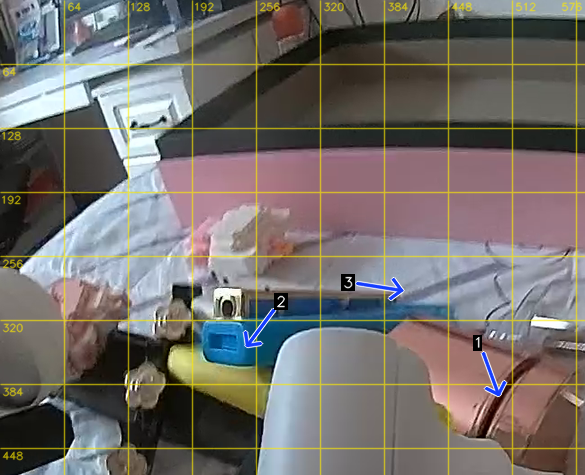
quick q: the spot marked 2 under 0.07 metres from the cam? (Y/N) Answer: N
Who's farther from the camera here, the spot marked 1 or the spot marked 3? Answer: the spot marked 3
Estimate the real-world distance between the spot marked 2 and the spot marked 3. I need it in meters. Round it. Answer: 0.10 metres
